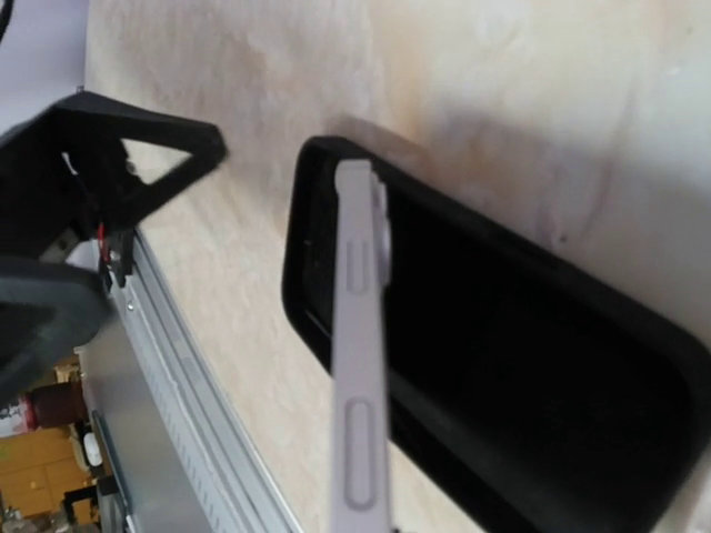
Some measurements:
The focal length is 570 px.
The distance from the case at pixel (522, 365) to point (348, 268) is 5.7 centimetres.
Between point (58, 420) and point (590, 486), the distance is 98.8 centimetres.
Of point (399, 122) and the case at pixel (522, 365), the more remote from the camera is point (399, 122).
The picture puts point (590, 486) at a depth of 11.9 centimetres.
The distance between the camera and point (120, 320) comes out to 53.9 centimetres.
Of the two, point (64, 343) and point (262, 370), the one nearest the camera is point (64, 343).
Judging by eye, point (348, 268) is 10.2 centimetres from the camera.
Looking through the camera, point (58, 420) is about 90.2 centimetres away.
